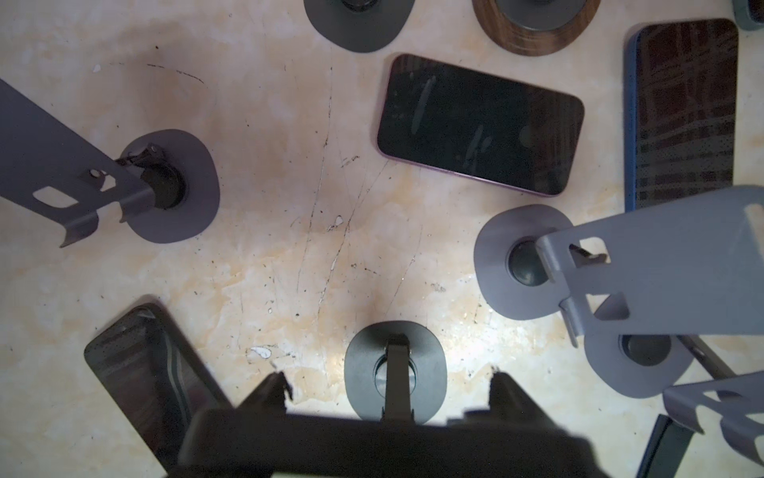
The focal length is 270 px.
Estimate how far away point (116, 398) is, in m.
0.216
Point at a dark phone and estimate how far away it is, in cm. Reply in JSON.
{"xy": [141, 359], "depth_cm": 21.3}
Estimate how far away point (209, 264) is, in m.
0.218
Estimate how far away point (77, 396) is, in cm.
22.6
